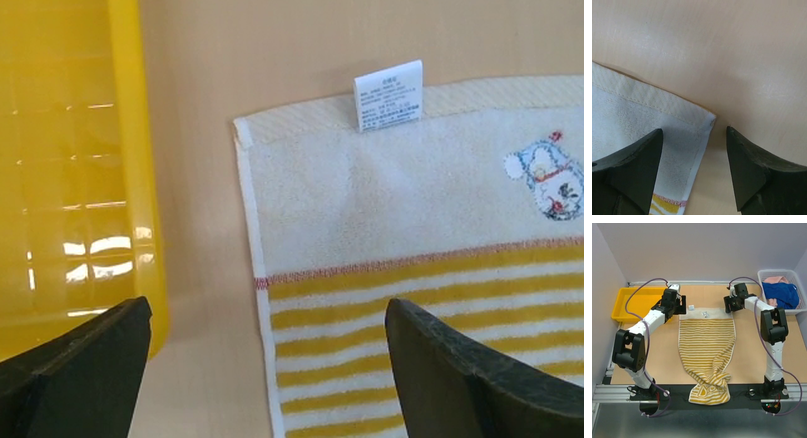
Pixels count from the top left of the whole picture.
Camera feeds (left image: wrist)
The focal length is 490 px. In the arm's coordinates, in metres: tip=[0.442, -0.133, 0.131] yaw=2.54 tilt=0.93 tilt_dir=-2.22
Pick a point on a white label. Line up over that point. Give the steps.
White label: at (389, 96)
Spot straight below the gripper: (263, 293)
Offset right in the image ≈ 0.066 m
Offset up in the image ≈ 0.102 m
Image right, in the arm's axes = (cos(yaw), sin(yaw)) = (cos(2.54), sin(2.54)) = (-0.824, 0.566)
Image up, in the arm's axes = (-sin(yaw), cos(yaw)) = (-0.566, -0.824)
Move = offset right × image right + offset up × image up = 0.066 × (-0.824, 0.566) + 0.102 × (-0.566, -0.824) = (-0.112, -0.047) m
Target = tip + move = (0.442, -0.133) + (-0.112, -0.047) = (0.330, -0.180) m
Length of the move = √((-0.112)² + (-0.047)²) = 0.121 m
Lined up before moving (within 0.02 m)? 0.121 ≥ 0.02, so no
